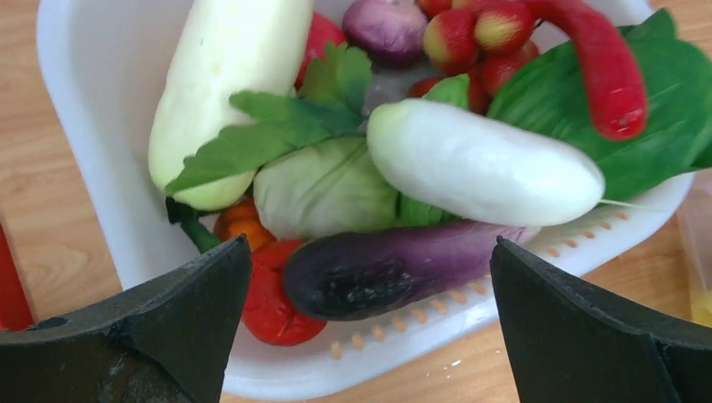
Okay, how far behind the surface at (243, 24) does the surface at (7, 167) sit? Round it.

Behind the surface at (243, 24), at a greater camera distance, sits the surface at (7, 167), by 13 cm.

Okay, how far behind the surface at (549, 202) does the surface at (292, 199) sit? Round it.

Behind the surface at (549, 202), at a greater camera distance, sits the surface at (292, 199), by 4 cm.

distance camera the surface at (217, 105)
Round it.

Measured from the camera, the surface at (217, 105) is 23 cm away.

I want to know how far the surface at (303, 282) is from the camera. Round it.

The distance from the camera to the surface at (303, 282) is 20 cm.

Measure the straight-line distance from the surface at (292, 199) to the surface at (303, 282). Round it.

As the crow flies, the surface at (292, 199) to the surface at (303, 282) is 6 cm.

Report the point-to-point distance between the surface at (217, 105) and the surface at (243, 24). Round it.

Measured in 3D, the distance from the surface at (217, 105) to the surface at (243, 24) is 5 cm.

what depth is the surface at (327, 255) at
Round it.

Seen from the camera, the surface at (327, 255) lies at a depth of 20 cm.

